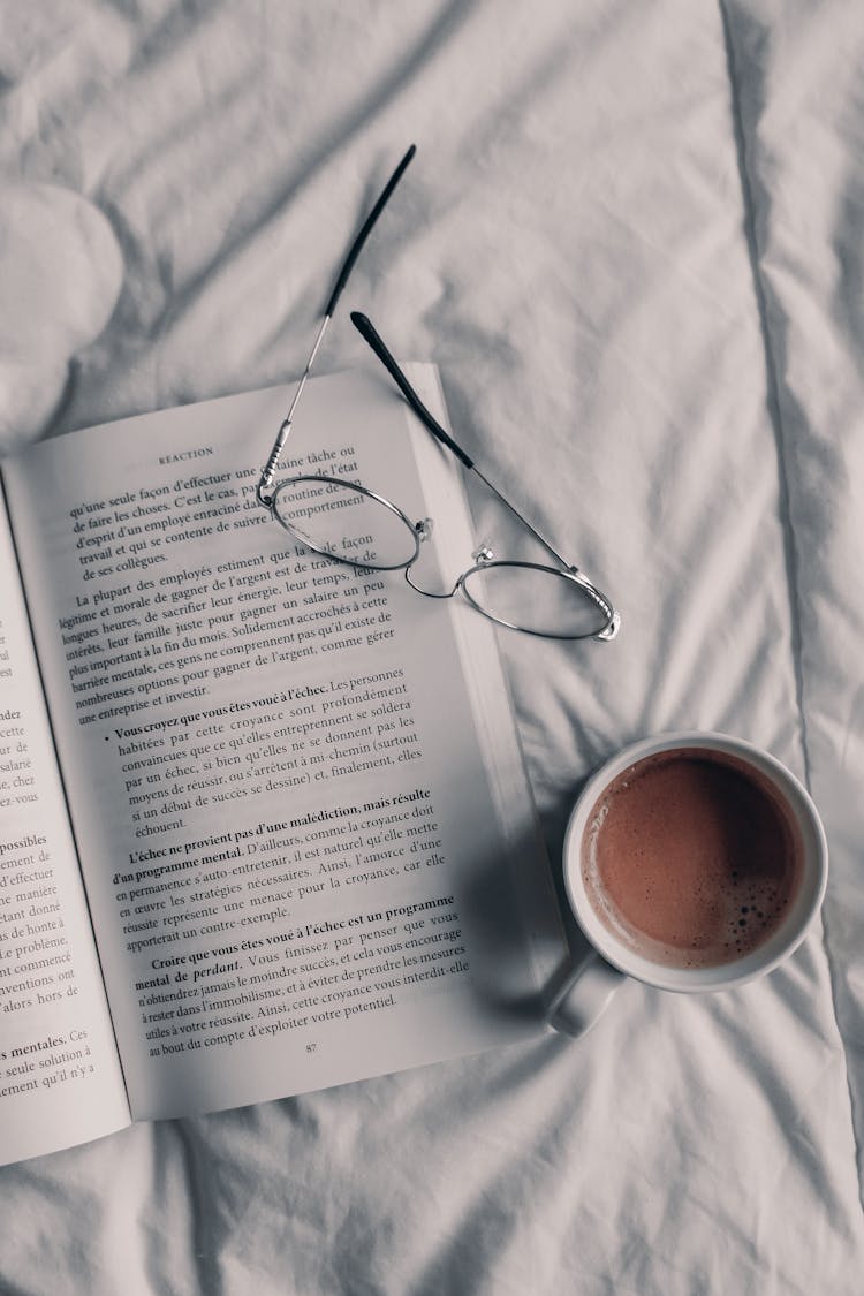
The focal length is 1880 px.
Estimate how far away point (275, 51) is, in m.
0.62
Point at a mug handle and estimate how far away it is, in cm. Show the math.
Pixel: (584, 995)
Edges: (559, 1029), (607, 963)
Apparent size = √((607 − 559)² + (1029 − 963)²) = 82 px
True size ≈ 2.6 cm
Distance = focal length × true size / apparent size = 1880 × 2.6 / 82 = 59.6 cm
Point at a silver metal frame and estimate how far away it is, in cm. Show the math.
Pixel: (460, 582)
Edges: (271, 497), (615, 626)
Apparent size = √((615 − 271)² + (626 − 497)²) = 367 px
True size ≈ 11.9 cm
Distance = focal length × true size / apparent size = 1880 × 11.9 / 367 = 61.0 cm
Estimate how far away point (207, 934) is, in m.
0.60
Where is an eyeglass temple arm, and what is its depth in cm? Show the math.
Pixel: (323, 325)
Edges: (258, 501), (414, 144)
Apparent size = √((414 − 258)² + (501 − 144)²) = 390 px
True size ≈ 12.7 cm
Distance = focal length × true size / apparent size = 1880 × 12.7 / 390 = 61.2 cm
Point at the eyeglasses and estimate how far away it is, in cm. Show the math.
Pixel: (404, 538)
Edges: (300, 383), (599, 639)
Apparent size = √((599 − 300)² + (639 − 383)²) = 394 px
True size ≈ 12.7 cm
Distance = focal length × true size / apparent size = 1880 × 12.7 / 394 = 60.6 cm
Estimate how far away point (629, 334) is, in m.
0.61
